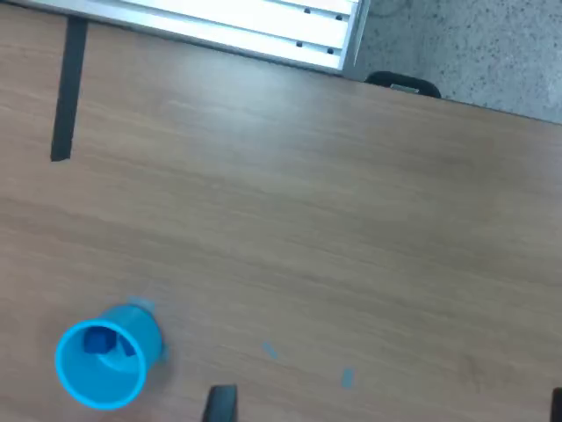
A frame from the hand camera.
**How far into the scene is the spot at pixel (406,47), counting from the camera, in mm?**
1253 mm

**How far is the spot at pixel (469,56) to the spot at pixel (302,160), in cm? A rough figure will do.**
84 cm

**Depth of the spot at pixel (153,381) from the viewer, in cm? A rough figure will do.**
64 cm

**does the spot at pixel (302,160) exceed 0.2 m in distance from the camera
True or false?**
true

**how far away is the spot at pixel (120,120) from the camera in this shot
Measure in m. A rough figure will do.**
0.59 m

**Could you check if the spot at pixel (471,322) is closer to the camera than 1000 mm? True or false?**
true

